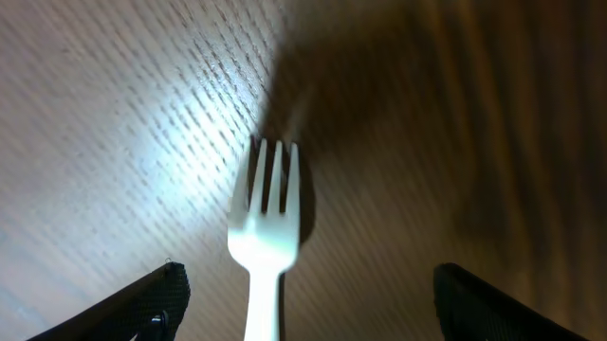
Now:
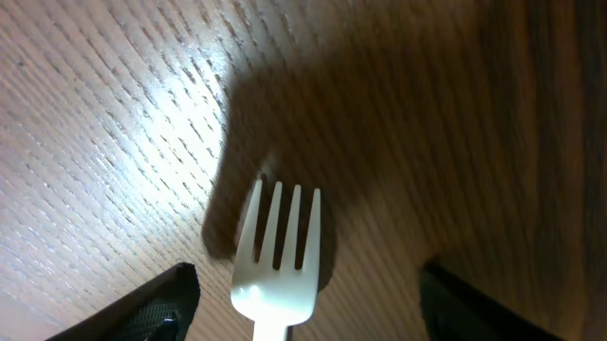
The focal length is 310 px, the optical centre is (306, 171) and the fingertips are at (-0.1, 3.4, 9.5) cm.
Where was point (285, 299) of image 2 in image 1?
[273, 242]
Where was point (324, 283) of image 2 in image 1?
[308, 231]
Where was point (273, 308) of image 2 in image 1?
[263, 250]
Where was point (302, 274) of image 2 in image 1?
[286, 217]
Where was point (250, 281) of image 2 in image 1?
[243, 226]
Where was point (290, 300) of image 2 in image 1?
[278, 244]
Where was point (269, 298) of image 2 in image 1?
[260, 241]
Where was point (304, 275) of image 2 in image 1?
[288, 217]
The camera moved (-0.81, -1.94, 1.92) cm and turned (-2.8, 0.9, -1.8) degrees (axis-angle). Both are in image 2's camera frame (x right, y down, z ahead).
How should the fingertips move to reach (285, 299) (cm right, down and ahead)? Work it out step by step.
Same point in image 1: (273, 242)
Lens distortion: small
Without the rotation = (273, 242) rotated by (2.8, -0.9, 1.8) degrees = (266, 225)
Parallax in y = 225 - 299 = -74 px
Pixels from centre = 225 - 171 = 54 px
Depth = (focal length * move down - pixels from centre * move ahead) / parallax = (310 * (-1.94) - 54 * 1.92) / (-74) = (-601.4 - 103.68) / (-74) = -705.08 / (-74) = 9.5 cm
Right of the camera = (x - centre x) * depth / focal length = (285 - 306) * 9.5 / 310 = -0.6 cm
Down from the camera = (y - centre y) * depth / focal length = (299 - 171) * 9.5 / 310 = 3.9 cm
Offset = (right, down, depth) - fingertips = (-0.6, 3.9, 9.5) - (-0.1, 3.4, 9.5) = (-0.5, 0.5, 0.0) cm
Is that point where the fingertips would close? yes
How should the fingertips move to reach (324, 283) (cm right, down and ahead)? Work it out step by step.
Same point in image 1: (308, 231)
Lens distortion: small
Without the rotation = (308, 231) rotated by (2.8, -0.9, 1.8) degrees = (302, 215)
Parallax in y = 215 - 283 = -68 px
Pixels from centre = 215 - 171 = 44 px
Depth = (focal length * move down - pixels from centre * move ahead) / parallax = (310 * (-1.94) - 44 * 1.92) / (-68) = (-601.4 - 84.48) / (-68) = -685.88 / (-68) = 10.1 cm
Right of the camera = (x - centre x) * depth / focal length = (324 - 306) * 10.1 / 310 = 0.6 cm
Down from the camera = (y - centre y) * depth / focal length = (283 - 171) * 10.1 / 310 = 3.6 cm
Offset = (right, down, depth) - fingertips = (0.6, 3.6, 10.1) - (-0.1, 3.4, 9.5) = (0.7, 0.2, 0.6) cm
Is that point where the fingertips would close? yes
